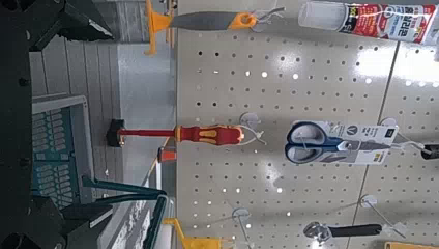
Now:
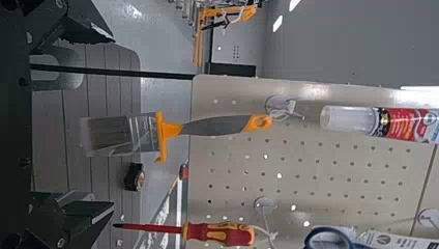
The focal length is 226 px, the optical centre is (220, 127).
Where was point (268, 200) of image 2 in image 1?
[252, 115]
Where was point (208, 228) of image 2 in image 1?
[200, 129]
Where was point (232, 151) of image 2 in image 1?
[218, 68]
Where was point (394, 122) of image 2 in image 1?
[361, 16]
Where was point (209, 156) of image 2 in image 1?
[197, 73]
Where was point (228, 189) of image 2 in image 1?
[215, 106]
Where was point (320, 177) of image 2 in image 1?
[298, 92]
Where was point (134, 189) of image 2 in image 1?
[116, 145]
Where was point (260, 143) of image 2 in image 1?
[244, 59]
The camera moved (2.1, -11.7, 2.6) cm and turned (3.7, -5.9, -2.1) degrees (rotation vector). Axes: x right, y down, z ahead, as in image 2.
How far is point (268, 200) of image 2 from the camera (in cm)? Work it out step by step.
In image 1: (252, 115)
Lens distortion: small
Corrected for the turn = (252, 115) rotated by (-3.7, 5.9, 2.1) degrees = (276, 131)
Parallax in y = 131 - 200 = -69 px
Pixels from centre = 131 - 127 = 4 px
Depth = (focal length · move down - pixels from centre · move ahead) / parallax = (226 · (-11.7) - 4 · 2.6) / (-69) = (-2644.2 - 10.4) / (-69) = -2654.6 / (-69) = 38.5 cm
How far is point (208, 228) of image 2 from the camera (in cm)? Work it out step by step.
In image 1: (200, 129)
Lens distortion: small
Corrected for the turn = (200, 129) rotated by (-3.7, 5.9, 2.1) degrees = (223, 143)
Parallax in y = 143 - 228 = -85 px
Pixels from centre = 143 - 127 = 16 px
Depth = (focal length · move down - pixels from centre · move ahead) / parallax = (226 · (-11.7) - 16 · 2.6) / (-85) = (-2644.2 - 41.6) / (-85) = -2685.8 / (-85) = 31.6 cm
